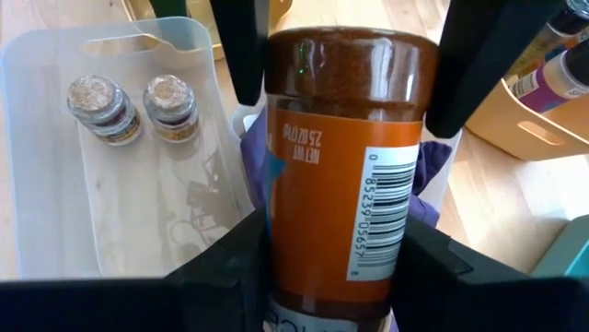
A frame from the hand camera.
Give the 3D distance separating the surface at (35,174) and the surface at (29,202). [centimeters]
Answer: 2.4 centimeters
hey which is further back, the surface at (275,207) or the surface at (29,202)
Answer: the surface at (29,202)
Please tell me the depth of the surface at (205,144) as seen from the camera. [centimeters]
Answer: 29.4 centimeters
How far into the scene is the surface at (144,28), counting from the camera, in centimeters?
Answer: 23.4 centimeters
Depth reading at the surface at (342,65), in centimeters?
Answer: 6.2 centimeters
